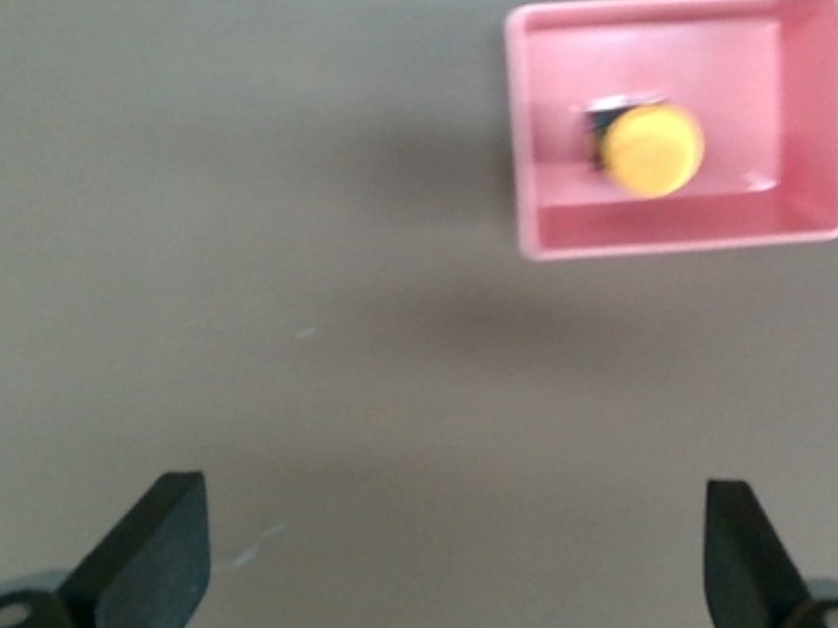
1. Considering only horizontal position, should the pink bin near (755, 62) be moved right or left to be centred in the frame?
left
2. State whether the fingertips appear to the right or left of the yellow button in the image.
left
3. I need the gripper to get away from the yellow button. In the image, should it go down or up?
down
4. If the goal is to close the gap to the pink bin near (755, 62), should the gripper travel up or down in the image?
up
